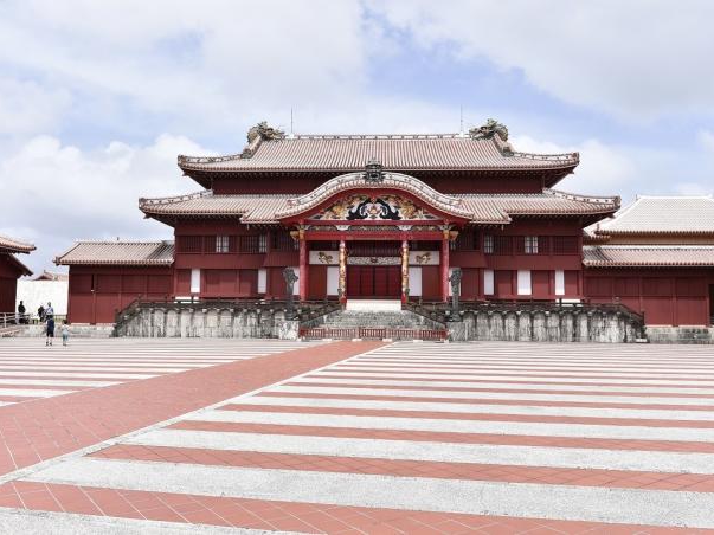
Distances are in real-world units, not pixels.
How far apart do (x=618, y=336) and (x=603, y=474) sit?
26578 mm

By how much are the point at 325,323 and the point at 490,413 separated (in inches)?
873

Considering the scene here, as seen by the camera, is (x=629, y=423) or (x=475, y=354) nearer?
(x=629, y=423)

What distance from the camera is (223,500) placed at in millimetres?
4775

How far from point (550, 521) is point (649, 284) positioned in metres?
36.1

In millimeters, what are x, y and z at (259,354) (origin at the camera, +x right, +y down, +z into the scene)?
(-3186, 2852, 19238)

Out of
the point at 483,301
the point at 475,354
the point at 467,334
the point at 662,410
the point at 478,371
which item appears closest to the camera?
the point at 662,410

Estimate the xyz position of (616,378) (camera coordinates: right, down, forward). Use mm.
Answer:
(5900, 2520, 13568)

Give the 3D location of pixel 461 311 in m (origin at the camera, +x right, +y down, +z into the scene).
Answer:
(5.26, 2.24, 29.94)

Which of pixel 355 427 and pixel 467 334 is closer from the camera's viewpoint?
pixel 355 427

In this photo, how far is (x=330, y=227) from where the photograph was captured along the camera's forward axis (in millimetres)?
35003

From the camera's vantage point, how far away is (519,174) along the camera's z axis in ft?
127

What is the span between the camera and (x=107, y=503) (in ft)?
15.2

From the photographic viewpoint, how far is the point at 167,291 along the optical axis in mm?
38075

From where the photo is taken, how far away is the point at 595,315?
3002 centimetres

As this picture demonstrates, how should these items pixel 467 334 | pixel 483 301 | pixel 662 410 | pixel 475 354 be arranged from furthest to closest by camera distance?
pixel 483 301 → pixel 467 334 → pixel 475 354 → pixel 662 410

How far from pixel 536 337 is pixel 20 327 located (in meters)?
28.8

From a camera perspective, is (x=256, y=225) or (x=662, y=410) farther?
(x=256, y=225)

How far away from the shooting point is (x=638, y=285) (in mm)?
36606

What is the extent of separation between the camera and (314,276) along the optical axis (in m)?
37.7

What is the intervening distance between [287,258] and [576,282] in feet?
59.4

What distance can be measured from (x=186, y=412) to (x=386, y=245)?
29160mm

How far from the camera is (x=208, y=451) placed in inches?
247
